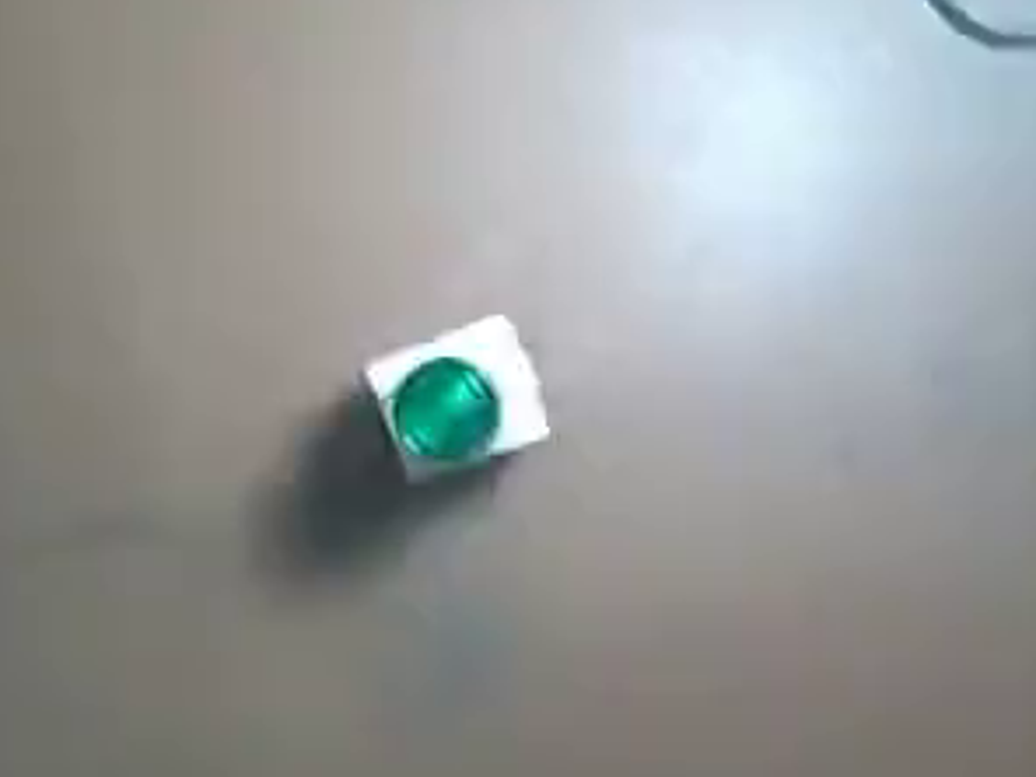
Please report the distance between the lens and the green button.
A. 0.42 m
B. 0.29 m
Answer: B
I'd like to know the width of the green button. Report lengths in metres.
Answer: 0.02 m.
